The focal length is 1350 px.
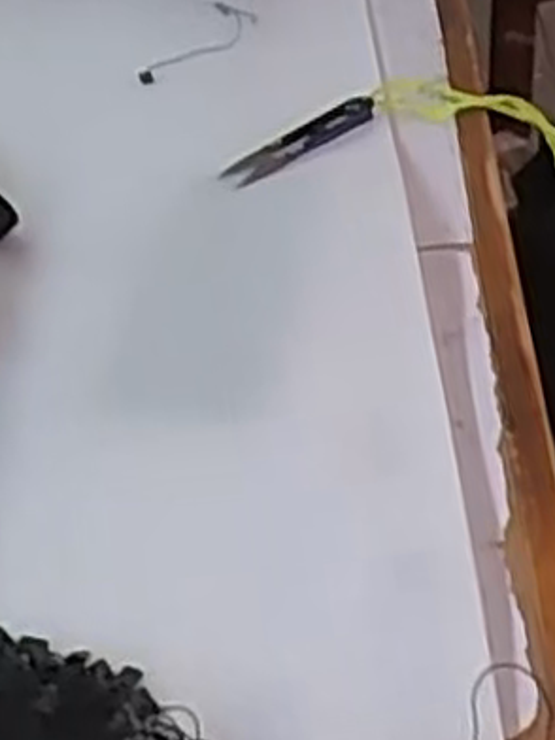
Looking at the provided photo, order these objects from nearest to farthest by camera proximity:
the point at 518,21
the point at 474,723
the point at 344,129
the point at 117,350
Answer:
the point at 474,723
the point at 117,350
the point at 344,129
the point at 518,21

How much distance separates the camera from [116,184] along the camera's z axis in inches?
27.44

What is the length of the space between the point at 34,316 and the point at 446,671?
0.259 m

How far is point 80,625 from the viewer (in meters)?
0.493

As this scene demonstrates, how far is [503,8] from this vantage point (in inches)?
48.67

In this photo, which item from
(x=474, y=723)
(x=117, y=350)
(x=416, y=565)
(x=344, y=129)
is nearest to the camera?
(x=474, y=723)

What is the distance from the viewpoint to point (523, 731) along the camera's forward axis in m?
0.447

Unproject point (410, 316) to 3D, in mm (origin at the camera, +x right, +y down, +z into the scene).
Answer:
(60, -24, 602)

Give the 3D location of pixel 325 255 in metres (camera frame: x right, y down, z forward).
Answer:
(0.023, -0.054, 0.635)

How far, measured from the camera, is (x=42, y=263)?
2.116 ft

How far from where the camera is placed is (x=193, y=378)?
57.6 cm

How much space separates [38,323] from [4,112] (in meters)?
0.165

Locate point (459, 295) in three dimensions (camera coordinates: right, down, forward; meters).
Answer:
(0.084, -0.034, 0.615)

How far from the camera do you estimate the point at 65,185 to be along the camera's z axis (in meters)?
0.684

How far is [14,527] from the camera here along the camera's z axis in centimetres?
51.9

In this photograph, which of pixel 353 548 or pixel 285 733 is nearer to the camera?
pixel 285 733

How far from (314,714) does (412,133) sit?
350mm

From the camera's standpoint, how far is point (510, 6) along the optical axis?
1231 millimetres

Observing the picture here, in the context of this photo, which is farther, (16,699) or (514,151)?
(514,151)

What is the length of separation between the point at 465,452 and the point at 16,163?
0.290m

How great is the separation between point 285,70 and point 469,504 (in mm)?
370

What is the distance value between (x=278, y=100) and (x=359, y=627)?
0.395 meters

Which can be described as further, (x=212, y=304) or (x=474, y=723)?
(x=212, y=304)
